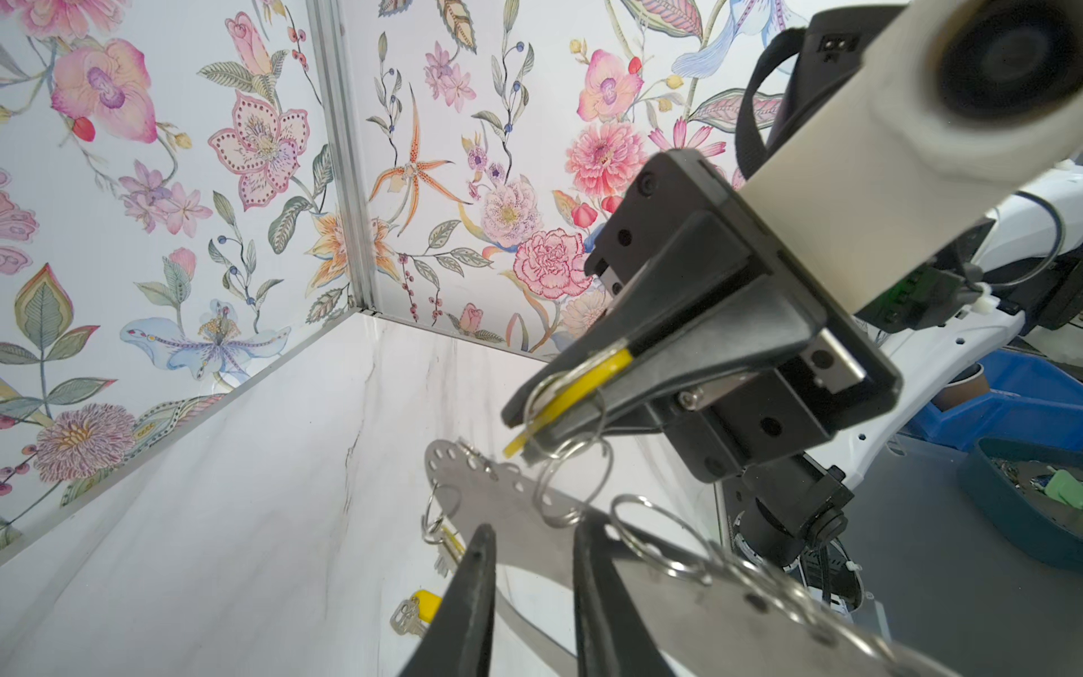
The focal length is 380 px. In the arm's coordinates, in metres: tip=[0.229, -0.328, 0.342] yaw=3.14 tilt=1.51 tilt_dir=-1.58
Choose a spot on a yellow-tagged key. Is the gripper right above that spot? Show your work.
Yellow-tagged key: pixel (426, 600)
Spot straight below the gripper: (532, 549)
Offset right in the image ≈ -0.079 m
Offset up in the image ≈ 0.146 m (measured in the arm's xy plane; from this camera angle, the point appears below the landing spot)
Image right, in the arm's axes = (cos(yaw), sin(yaw)) = (cos(3.14), sin(3.14)) = (-1.000, 0.002)
Image up, in the arm's axes = (-sin(yaw), cos(yaw)) = (-0.002, -1.000)
Move = offset right · image right + offset up · image up = -0.079 · (-1.000, 0.002) + 0.146 · (-0.002, -1.000) = (0.079, -0.146) m
New position = tip + move = (0.229, -0.328) + (0.079, -0.146) = (0.308, -0.474) m
Length of the move = √(0.079² + (-0.146)²) = 0.166 m
Lined up (within 0.02 m)? 0.166 ≥ 0.02, so no
